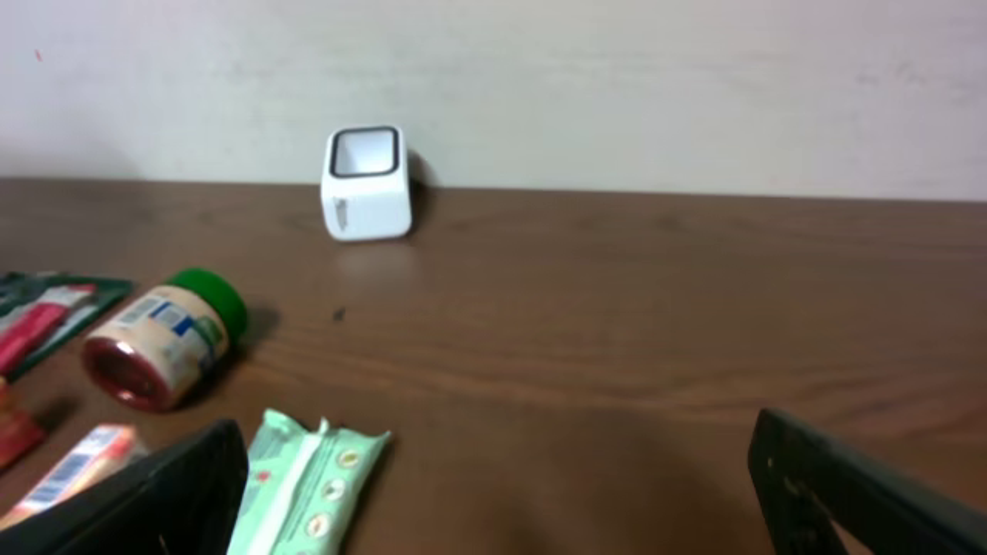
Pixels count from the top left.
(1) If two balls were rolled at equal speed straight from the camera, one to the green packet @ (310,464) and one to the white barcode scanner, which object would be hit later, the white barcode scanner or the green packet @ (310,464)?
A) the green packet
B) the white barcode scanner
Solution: B
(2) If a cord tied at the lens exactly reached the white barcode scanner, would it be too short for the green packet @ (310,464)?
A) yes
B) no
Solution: B
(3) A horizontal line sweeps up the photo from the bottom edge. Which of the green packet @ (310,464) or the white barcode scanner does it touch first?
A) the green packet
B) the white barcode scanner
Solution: A
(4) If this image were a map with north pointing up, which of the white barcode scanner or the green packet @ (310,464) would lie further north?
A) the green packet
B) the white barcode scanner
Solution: B
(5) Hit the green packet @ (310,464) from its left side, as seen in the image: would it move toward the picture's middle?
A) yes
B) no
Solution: A
